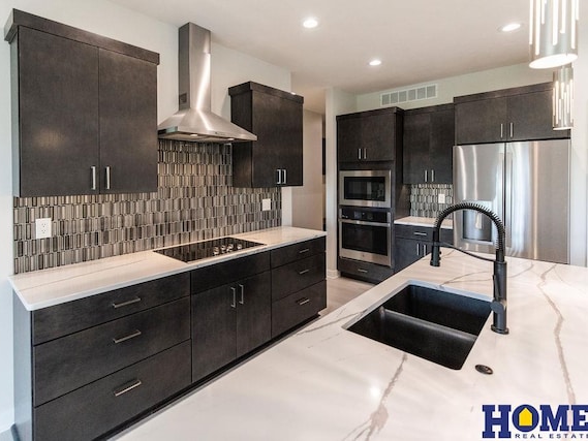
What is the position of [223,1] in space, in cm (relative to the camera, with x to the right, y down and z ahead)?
(-51, -157, 249)

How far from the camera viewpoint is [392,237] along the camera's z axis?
4583 millimetres

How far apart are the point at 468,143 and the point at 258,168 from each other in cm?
236

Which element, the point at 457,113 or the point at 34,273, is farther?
the point at 457,113

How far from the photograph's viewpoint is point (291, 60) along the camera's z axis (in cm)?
375

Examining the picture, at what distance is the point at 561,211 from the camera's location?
3.35 meters

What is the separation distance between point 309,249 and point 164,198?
1415 millimetres

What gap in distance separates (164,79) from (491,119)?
3.27m

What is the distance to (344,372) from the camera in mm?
966

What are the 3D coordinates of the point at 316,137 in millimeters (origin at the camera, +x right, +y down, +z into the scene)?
(433, -1596, 6754)

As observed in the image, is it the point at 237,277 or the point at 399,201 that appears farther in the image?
the point at 399,201

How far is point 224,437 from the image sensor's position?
702 millimetres

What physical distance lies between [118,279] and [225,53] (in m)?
2.41

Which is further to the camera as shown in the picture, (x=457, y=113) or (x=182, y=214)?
(x=457, y=113)

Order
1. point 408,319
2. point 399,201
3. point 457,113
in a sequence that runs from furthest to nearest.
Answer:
point 399,201
point 457,113
point 408,319

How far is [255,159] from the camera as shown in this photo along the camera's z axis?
325 cm

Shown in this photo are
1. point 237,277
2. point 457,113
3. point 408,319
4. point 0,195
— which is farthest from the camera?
point 457,113

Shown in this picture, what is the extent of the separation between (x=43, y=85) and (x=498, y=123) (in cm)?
398

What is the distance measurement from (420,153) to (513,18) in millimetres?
1889

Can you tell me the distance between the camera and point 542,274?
6.49 feet

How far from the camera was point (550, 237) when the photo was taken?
3.41 meters

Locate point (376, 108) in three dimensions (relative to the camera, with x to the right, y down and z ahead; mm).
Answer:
(1143, -1551, 4895)

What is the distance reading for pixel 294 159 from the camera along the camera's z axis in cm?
370
